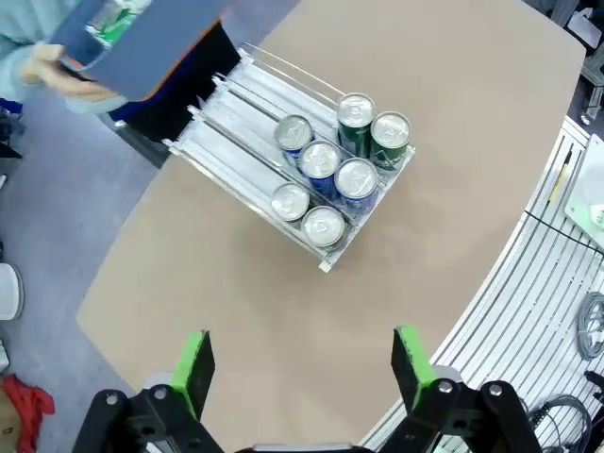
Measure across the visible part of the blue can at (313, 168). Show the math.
Real size ≈ 4.5 cm
Opposite edges: (299, 168), (335, 170)
Apparent size = sqrt((335 - 299)^2 + (170 - 168)^2) = 36 px
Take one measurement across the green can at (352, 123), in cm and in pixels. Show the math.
Real size ≈ 4.3 cm
Opposite edges: (337, 121), (370, 127)
Apparent size = sqrt((370 - 337)^2 + (127 - 121)^2) = 34 px
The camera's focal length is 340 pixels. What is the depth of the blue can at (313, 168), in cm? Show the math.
Distance from the camera = focal length * real size / apparent size = 340 * 4.5 / 36 = 42.5 cm
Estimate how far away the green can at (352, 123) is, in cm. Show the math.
Distance from the camera = focal length * real size / apparent size = 340 * 4.3 / 34 = 43.0 cm
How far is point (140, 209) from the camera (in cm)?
61.9
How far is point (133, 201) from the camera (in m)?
1.64
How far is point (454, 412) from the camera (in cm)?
8.7
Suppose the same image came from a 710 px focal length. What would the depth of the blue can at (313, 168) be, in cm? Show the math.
Distance from the camera = focal length * real size / apparent size = 710 * 4.5 / 36 = 88.8 cm
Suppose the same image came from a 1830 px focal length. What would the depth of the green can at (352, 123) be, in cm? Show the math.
Distance from the camera = focal length * real size / apparent size = 1830 * 4.3 / 34 = 231.4 cm
